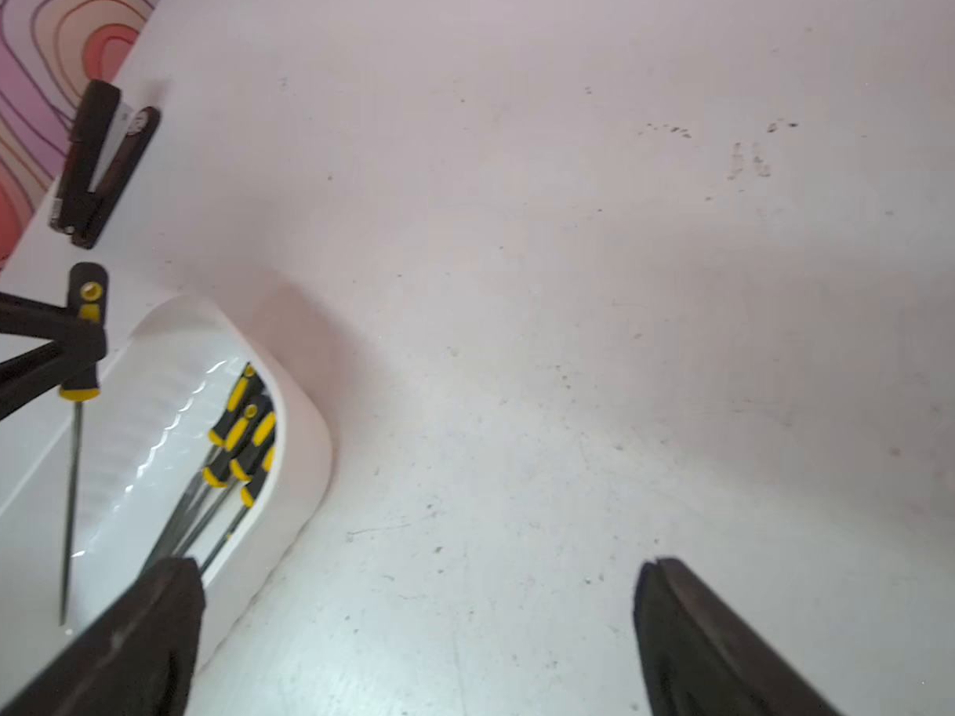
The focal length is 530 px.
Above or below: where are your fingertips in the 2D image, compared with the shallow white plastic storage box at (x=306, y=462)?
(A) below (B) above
(A) below
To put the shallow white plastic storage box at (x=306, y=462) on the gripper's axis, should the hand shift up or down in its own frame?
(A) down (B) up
(A) down
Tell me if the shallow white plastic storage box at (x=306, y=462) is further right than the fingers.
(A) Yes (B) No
(B) No
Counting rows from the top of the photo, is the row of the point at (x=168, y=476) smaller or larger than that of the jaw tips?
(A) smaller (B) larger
(A) smaller
